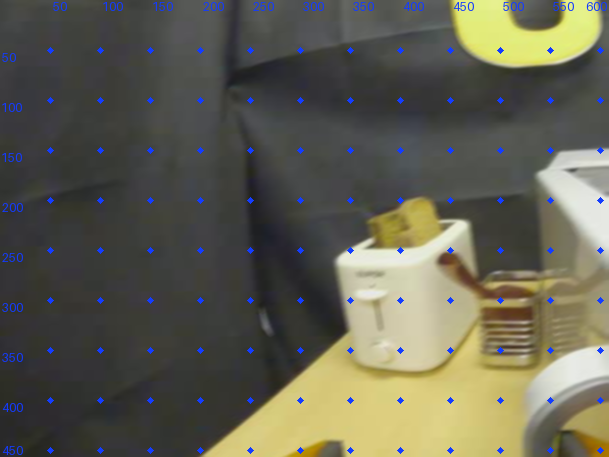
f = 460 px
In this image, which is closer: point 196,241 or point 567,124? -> Point 567,124.
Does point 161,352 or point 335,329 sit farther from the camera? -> Point 335,329.
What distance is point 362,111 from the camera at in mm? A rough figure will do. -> 887 mm.
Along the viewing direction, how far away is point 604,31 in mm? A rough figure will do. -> 667 mm.
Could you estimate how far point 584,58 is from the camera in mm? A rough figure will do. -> 696 mm.
